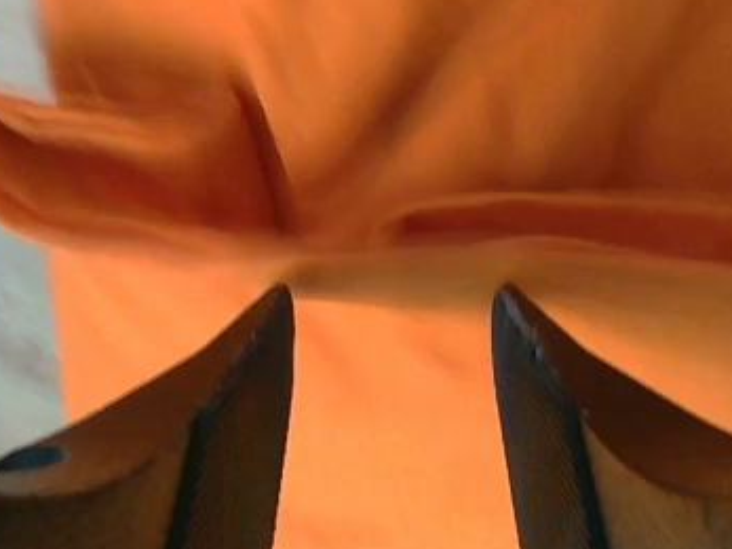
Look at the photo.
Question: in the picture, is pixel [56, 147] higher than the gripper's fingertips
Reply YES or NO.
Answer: YES.

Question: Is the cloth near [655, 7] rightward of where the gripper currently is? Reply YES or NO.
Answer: YES

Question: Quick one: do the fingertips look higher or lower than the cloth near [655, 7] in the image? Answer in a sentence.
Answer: The fingertips are lower in the image.

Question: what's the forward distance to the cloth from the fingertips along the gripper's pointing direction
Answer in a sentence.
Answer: Depth-wise, along the approach, the cloth lies in front of the fingers by 1.1 inches.

